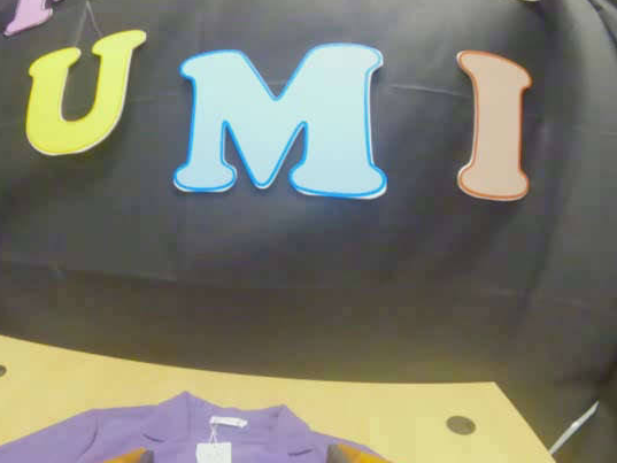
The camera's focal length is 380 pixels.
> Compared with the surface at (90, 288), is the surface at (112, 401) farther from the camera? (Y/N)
N.
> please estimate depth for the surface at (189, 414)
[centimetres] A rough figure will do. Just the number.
43
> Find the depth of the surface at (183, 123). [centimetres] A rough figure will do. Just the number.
59
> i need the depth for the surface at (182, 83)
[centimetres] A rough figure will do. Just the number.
59
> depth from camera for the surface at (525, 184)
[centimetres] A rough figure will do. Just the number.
59
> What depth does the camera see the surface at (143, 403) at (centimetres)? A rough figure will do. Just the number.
45
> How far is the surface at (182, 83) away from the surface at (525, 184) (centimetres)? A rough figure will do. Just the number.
64
